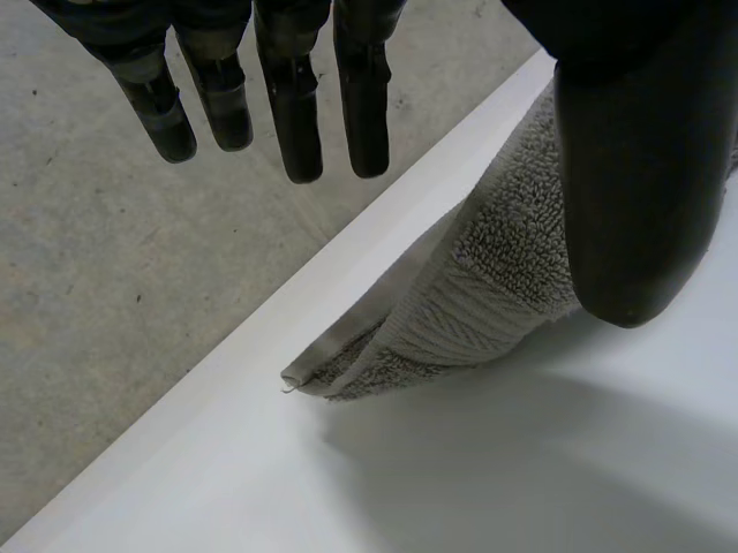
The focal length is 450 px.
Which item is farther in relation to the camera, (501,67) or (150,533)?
(501,67)

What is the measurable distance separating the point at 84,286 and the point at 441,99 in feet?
1.710

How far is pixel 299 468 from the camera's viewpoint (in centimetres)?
21.0

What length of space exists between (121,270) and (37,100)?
0.613 feet

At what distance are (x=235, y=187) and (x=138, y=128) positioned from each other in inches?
4.67

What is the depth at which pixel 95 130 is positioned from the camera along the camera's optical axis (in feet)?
1.564

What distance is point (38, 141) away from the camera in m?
0.456

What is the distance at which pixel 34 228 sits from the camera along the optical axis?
1.505ft

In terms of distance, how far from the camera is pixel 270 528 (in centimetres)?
18.8

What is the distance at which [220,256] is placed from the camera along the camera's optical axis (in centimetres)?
53.8

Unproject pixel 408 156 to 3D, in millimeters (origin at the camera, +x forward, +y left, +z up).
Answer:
(639, -54, 176)

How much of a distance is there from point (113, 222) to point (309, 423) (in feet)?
1.241

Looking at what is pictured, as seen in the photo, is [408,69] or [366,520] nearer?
[366,520]

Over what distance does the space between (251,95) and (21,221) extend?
282mm

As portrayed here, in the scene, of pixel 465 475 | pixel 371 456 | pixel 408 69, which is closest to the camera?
pixel 465 475

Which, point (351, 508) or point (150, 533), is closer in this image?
point (351, 508)

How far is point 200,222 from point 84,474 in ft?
0.965

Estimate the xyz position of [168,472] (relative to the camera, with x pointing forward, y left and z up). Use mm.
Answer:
(316, 142, -136)

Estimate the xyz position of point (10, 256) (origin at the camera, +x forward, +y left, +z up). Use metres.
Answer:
(0.452, 0.362, 0.024)

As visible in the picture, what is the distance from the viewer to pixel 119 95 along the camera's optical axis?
19.08 inches

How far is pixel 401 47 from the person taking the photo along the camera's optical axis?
626 millimetres

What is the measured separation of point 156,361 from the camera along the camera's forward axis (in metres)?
0.514

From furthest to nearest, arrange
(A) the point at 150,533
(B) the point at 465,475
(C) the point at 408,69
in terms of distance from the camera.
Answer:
1. (C) the point at 408,69
2. (A) the point at 150,533
3. (B) the point at 465,475
